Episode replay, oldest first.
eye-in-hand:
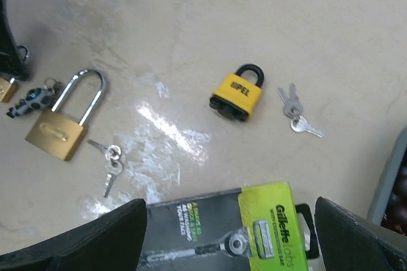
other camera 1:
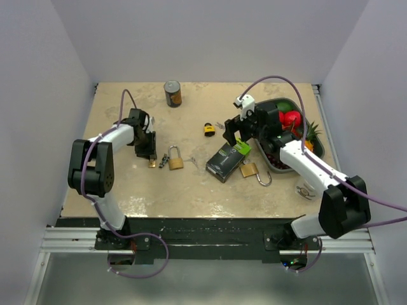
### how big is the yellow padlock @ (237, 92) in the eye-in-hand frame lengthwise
Around 7.1 cm long.

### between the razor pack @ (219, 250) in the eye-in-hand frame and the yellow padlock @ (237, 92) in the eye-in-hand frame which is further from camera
Farther: the yellow padlock

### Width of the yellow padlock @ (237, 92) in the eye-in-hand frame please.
That'd be about 4.4 cm.

